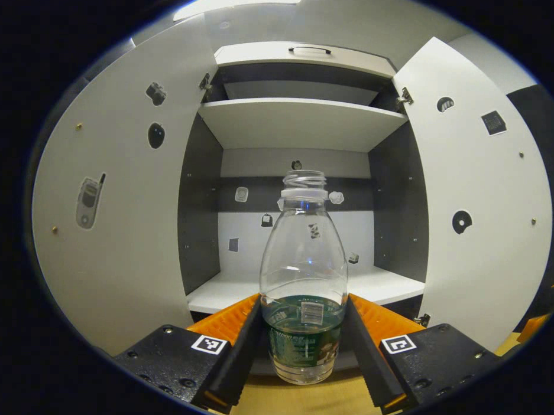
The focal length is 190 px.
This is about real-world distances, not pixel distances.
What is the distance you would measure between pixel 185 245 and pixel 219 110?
0.324 metres

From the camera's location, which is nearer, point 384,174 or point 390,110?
point 390,110

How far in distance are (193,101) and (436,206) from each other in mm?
501

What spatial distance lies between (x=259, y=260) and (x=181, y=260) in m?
0.263

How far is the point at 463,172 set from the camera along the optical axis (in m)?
0.177

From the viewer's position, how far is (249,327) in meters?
0.091

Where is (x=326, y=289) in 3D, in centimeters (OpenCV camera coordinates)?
(2.8, 5.7, 10.2)

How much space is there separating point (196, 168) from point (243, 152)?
22.4cm

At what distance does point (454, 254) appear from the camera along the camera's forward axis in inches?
7.62

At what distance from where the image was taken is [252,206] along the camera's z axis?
54.1 centimetres

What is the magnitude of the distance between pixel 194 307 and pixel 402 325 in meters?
0.312

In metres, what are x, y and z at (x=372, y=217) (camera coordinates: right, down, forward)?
(0.300, 0.035, 0.540)

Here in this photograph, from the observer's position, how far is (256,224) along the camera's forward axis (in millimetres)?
536

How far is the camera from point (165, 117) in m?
0.209

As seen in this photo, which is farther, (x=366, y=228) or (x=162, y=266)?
(x=366, y=228)

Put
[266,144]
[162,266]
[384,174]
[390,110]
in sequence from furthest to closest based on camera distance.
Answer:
[266,144] > [384,174] > [390,110] > [162,266]

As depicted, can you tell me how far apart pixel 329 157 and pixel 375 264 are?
1.373 feet

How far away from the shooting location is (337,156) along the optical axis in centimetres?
56.9

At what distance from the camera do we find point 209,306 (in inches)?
10.61

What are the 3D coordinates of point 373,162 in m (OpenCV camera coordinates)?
(0.302, -0.166, 0.527)

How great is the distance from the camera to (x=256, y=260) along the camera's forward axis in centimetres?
52.6

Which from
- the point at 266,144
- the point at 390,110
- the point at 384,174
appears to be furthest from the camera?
the point at 266,144

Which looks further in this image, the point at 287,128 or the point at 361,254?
the point at 361,254
